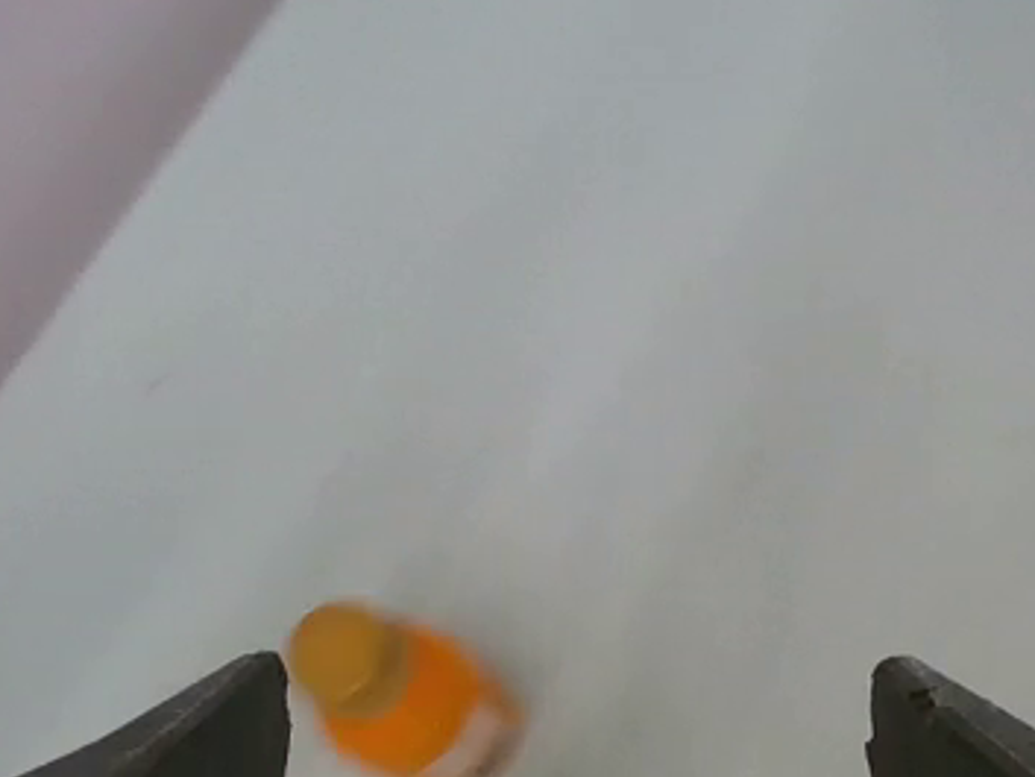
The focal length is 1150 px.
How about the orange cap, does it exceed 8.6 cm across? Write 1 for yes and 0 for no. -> 0
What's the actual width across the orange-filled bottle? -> 5.6 cm
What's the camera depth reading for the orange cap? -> 40.2 cm
